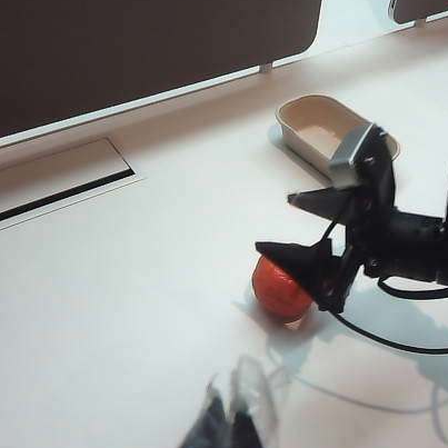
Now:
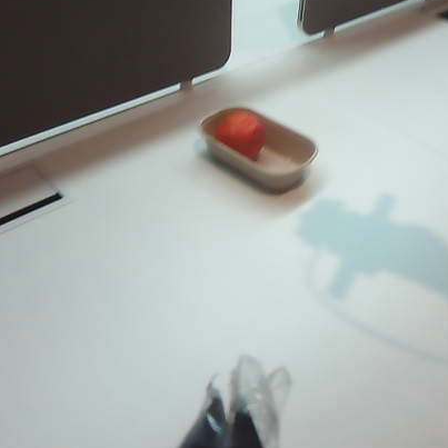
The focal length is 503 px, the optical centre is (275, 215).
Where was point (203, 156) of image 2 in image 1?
[277, 143]
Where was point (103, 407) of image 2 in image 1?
[156, 394]
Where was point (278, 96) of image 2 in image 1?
[361, 86]
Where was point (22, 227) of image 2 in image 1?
[93, 199]
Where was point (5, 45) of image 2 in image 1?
[93, 13]
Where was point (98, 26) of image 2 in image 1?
[186, 0]
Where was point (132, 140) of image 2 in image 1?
[207, 121]
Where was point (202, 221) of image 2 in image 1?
[270, 212]
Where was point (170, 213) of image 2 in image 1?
[238, 201]
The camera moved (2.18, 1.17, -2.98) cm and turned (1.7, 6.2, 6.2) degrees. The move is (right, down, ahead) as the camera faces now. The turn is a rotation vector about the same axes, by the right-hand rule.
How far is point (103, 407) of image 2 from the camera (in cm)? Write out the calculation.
In image 1: (156, 394)
Lens distortion: small
Without the rotation = (156, 394) rotated by (-1.7, -6.2, -6.2) degrees = (117, 432)
Parallax in y = 432 - 407 = 25 px
Pixels from centre = 432 - 215 = 217 px
Depth = (focal length * move down - pixels from centre * move ahead) / parallax = (503 * 1.17 - 217 * (-2.98)) / 25 = (588.51 - (-646.66)) / 25 = 1235.17 / 25 = 49.4 cm
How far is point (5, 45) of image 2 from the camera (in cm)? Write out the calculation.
In image 1: (93, 13)
Lens distortion: small
Without the rotation = (93, 13) rotated by (-1.7, -6.2, -6.2) degrees = (10, 45)
Parallax in x = 10 - 5 = 5 px, too small to triangulate
Depth ~ 64.0 cm
